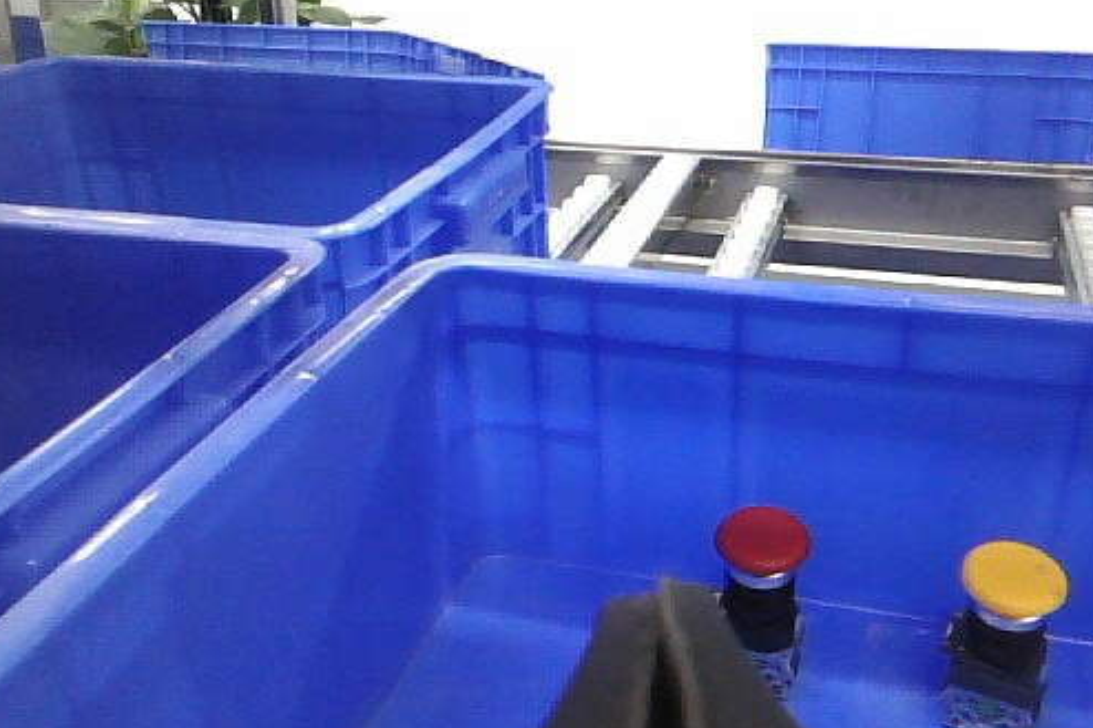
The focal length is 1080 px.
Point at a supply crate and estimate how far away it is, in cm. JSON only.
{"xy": [259, 700], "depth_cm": 35.9}
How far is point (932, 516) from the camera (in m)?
0.46
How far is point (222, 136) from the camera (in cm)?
82.1
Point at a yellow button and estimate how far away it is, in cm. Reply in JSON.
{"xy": [1012, 578], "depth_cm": 40.0}
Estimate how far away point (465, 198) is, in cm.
59.6
